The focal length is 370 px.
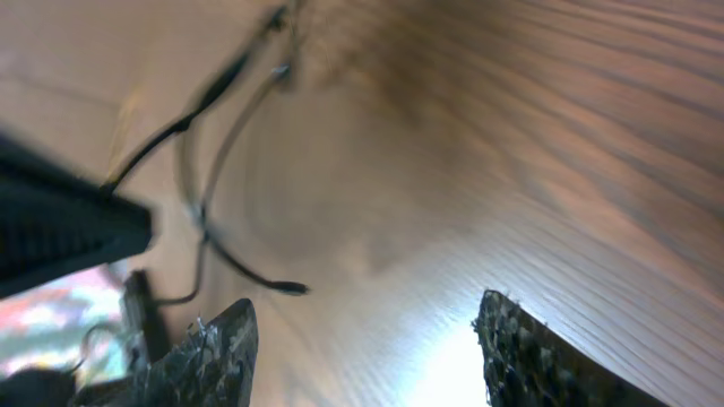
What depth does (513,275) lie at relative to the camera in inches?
7.18

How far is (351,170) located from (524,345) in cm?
21.0

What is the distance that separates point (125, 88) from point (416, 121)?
743 mm

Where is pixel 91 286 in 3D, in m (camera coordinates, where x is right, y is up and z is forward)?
(-0.698, -0.221, 0.948)

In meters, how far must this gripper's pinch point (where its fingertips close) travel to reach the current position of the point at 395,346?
0.143

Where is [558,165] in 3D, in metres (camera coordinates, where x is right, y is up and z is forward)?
(0.096, 0.017, 0.175)

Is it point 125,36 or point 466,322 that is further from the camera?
point 125,36

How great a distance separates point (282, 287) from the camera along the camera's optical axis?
315mm

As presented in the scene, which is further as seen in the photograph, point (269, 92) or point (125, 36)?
point (125, 36)

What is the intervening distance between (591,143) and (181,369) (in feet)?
0.592

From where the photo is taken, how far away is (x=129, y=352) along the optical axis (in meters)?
0.468

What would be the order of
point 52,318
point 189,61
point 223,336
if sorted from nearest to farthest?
point 223,336, point 189,61, point 52,318

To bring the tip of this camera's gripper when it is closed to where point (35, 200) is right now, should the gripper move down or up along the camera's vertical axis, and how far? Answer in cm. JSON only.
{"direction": "up", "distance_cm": 3.5}

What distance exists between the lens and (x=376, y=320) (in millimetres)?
238

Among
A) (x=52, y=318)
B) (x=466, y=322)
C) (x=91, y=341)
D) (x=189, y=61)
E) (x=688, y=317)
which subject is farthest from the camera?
(x=52, y=318)

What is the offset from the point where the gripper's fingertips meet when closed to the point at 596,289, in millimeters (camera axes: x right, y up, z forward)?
(103, -3, 62)

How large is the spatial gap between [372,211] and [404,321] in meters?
0.075

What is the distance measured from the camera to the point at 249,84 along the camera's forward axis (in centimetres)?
40.9

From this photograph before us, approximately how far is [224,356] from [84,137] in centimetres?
87.7

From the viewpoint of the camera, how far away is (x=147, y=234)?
16.2 centimetres

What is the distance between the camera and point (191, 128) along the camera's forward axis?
1.687 ft

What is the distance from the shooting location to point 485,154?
201mm

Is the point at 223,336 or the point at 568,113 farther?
the point at 568,113

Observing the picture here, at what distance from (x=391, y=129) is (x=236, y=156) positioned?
220 millimetres

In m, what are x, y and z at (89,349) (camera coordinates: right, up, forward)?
(-0.344, -0.190, 0.466)

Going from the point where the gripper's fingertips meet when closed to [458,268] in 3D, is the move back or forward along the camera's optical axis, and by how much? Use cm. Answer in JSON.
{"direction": "forward", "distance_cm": 10.9}

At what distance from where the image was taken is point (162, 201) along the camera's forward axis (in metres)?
0.562
